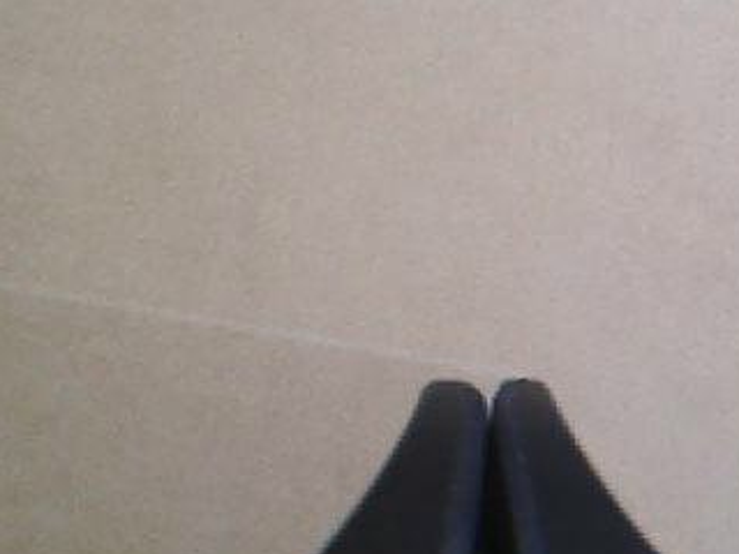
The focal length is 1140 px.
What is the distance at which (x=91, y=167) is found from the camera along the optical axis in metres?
0.322

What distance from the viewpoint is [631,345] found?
303mm

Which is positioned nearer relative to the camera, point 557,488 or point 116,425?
point 557,488

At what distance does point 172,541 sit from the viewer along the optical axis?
290 millimetres

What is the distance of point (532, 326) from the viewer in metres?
0.305

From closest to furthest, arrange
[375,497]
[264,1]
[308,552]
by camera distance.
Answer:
[375,497], [308,552], [264,1]

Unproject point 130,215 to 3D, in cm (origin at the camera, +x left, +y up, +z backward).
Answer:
(6.5, 1.7, -31.8)

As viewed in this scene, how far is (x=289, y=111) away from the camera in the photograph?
1.073 feet

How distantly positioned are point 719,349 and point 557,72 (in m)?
0.093

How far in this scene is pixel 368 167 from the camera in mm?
321

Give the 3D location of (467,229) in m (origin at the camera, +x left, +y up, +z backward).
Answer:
(-0.027, 0.013, -0.315)

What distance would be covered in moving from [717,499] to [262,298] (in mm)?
128

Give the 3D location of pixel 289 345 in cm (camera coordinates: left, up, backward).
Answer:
(2.1, -1.8, -30.5)

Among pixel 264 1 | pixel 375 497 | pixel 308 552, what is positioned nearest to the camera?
pixel 375 497

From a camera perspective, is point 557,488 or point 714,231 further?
point 714,231

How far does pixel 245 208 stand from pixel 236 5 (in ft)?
0.216

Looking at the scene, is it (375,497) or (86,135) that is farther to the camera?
(86,135)

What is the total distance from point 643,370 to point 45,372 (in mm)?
154

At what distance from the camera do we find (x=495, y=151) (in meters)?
0.322

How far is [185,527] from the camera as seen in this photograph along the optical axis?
0.954 feet

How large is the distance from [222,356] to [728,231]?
5.60 inches

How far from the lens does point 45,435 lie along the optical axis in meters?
0.299

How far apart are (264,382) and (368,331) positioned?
30 mm
